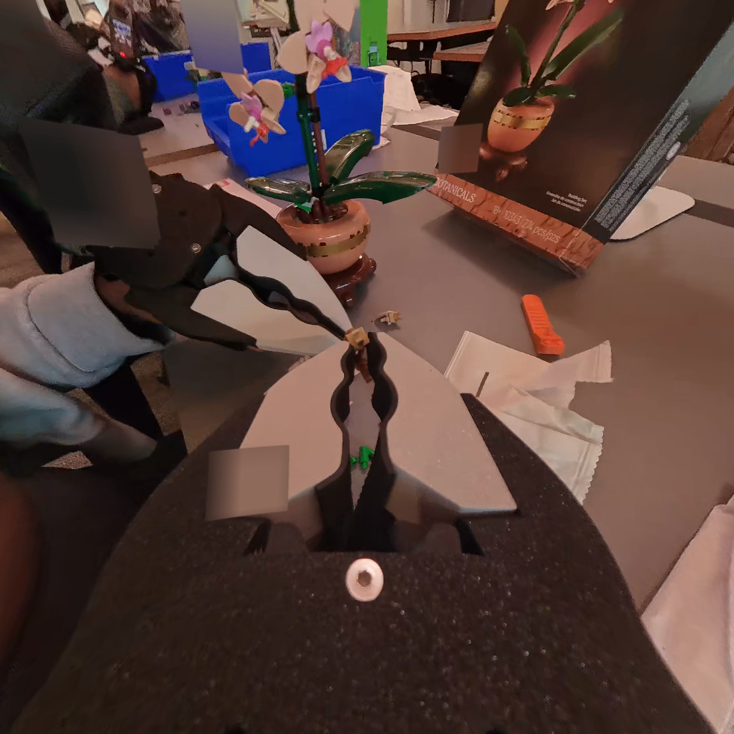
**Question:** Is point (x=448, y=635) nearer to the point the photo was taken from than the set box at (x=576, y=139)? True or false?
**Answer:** true

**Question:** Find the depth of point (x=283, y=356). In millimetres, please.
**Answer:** 253 millimetres

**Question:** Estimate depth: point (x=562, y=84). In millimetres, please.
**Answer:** 249 millimetres

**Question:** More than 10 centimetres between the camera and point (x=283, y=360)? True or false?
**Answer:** true

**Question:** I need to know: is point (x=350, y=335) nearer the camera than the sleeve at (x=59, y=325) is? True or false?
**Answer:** true

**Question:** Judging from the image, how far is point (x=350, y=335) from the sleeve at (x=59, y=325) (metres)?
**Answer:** 0.240 metres

